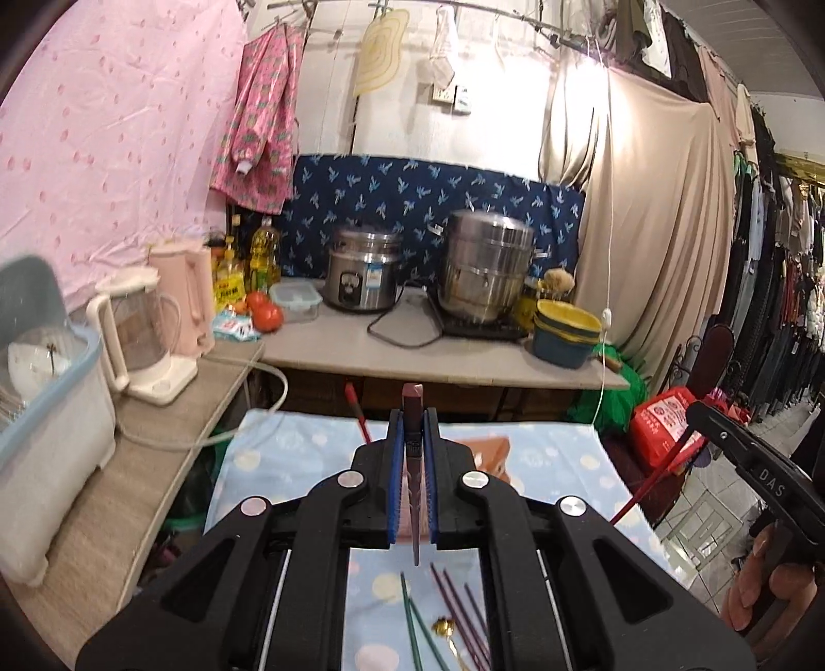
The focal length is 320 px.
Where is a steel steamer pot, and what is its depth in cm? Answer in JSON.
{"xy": [491, 250], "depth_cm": 84.5}
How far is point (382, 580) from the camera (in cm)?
31.2
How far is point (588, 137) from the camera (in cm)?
97.4
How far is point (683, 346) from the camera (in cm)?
102.2
